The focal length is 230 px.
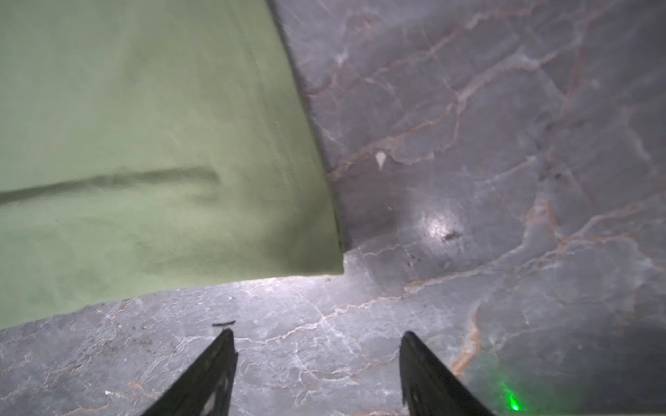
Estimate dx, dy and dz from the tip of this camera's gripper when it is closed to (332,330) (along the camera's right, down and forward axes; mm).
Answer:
(8, 20, 47)

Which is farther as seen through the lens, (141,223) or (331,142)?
(141,223)

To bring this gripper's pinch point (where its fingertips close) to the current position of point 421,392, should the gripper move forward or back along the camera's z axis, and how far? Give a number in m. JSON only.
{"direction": "back", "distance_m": 0.019}

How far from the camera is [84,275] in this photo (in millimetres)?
165

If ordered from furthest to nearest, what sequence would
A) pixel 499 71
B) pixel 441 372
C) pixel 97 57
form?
1. pixel 97 57
2. pixel 499 71
3. pixel 441 372

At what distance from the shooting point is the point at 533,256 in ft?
0.360

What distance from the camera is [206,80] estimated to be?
11.3 centimetres

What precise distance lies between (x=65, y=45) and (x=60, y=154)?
5.6cm

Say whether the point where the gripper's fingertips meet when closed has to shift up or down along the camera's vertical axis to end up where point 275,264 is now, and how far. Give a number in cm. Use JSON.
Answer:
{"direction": "up", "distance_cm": 1.9}

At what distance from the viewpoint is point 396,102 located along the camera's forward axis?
0.104 m

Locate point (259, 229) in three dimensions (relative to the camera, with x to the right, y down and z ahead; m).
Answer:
(-0.034, 0.012, 0.131)

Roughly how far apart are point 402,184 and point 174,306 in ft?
0.540

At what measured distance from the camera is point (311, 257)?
131mm

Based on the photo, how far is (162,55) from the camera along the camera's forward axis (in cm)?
11.3

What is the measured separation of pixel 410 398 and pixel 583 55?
13.6 cm

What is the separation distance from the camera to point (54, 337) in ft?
0.643

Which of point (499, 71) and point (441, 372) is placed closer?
point (441, 372)

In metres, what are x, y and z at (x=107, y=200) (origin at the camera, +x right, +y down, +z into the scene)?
(-0.128, -0.004, 0.140)

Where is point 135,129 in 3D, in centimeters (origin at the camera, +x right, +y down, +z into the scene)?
(-9.9, -3.9, 12.4)

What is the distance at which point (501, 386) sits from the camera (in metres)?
0.131

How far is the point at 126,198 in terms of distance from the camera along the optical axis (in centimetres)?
13.7

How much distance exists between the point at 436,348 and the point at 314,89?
0.477 ft

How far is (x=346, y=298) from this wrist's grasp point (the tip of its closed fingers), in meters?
0.043

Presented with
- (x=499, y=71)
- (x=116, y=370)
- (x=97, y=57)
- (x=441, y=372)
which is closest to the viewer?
(x=441, y=372)

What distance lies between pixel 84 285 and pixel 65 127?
10.5 centimetres

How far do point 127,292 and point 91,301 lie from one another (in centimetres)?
3.8
